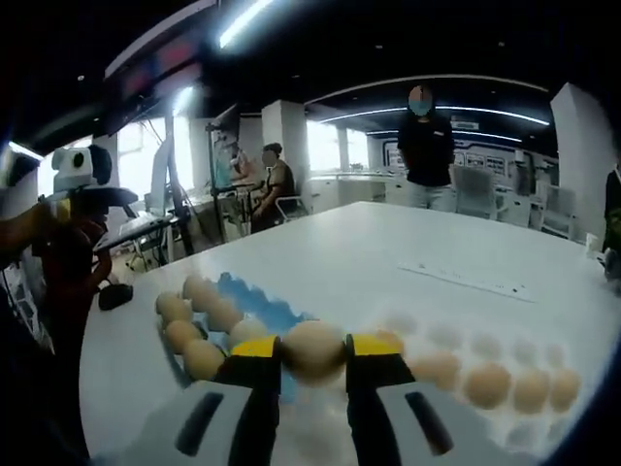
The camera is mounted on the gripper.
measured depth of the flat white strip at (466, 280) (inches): 11
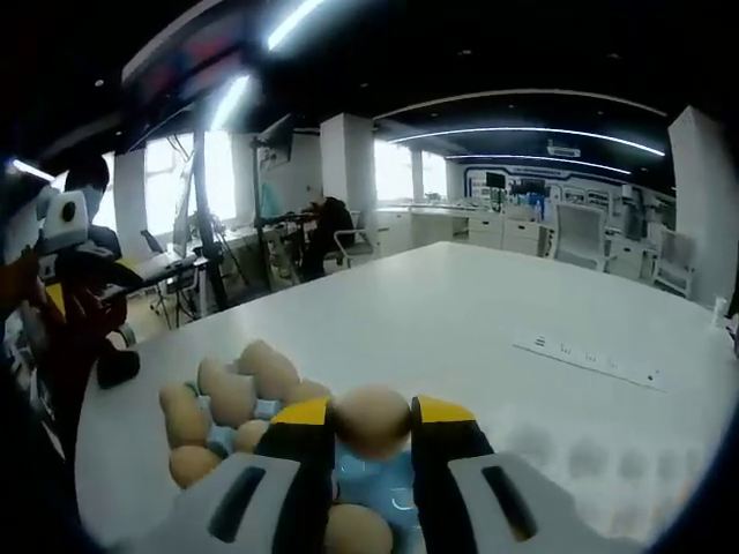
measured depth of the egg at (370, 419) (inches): 4
